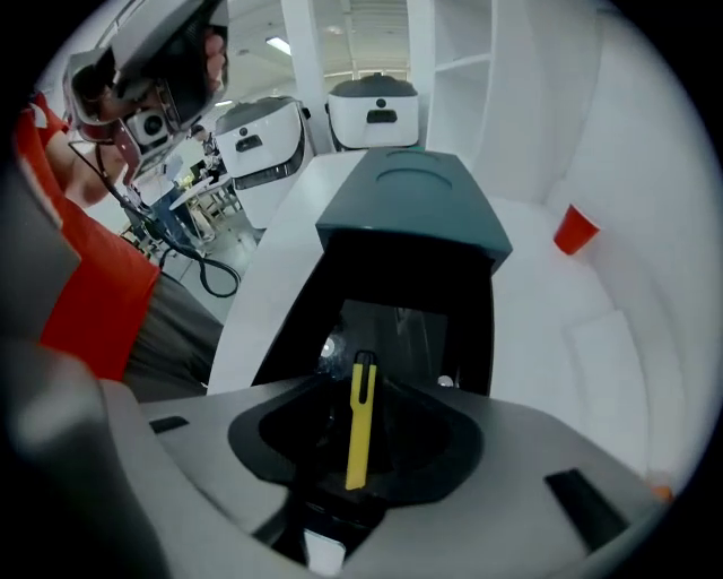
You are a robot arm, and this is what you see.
[request] Depth of the yellow utility knife at x=359, y=412 from the viewer?
[reply] 10.0 cm.
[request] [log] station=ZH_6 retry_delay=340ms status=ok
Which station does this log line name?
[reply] ZH_6
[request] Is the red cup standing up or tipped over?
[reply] The red cup is tipped over on its side.
[request] Is it more than 54 cm from the camera to the spot at pixel x=281, y=235?
[reply] No.
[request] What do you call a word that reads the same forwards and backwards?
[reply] It's called a palindrome, like "level".
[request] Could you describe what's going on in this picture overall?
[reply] A fisheye view looks past a gripper holding a slim yellow tool above a dark, box-like opening on a white surface. A person in red stands at the left near a handheld device, and two white units with grey tops sit behind. A red cup lies off to the right, and more of a bright room shows in the background.
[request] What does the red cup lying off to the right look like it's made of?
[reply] Probably plastic or paper
